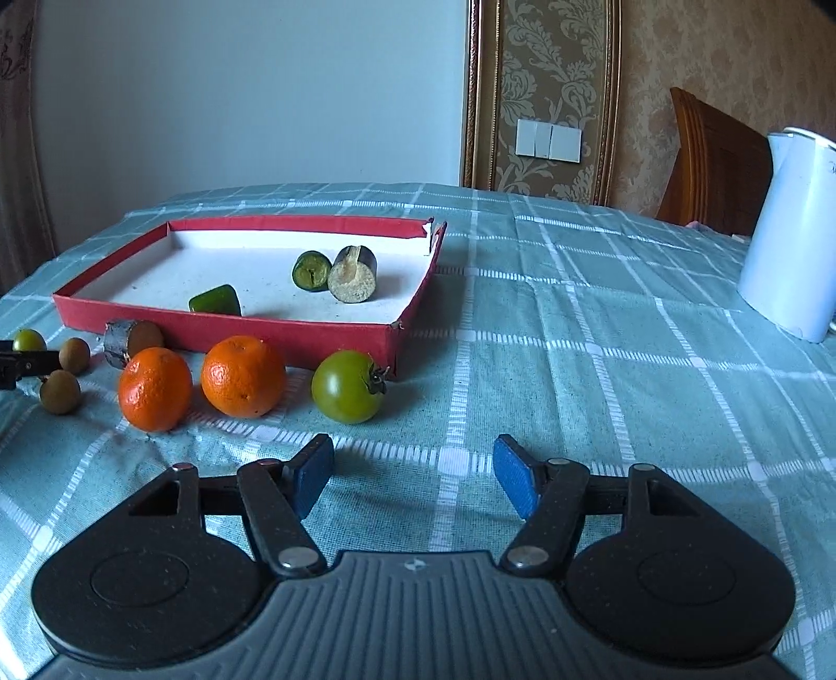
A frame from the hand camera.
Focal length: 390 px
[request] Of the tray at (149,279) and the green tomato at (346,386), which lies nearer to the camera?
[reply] Should be the green tomato.
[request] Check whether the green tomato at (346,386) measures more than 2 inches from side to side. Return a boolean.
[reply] false
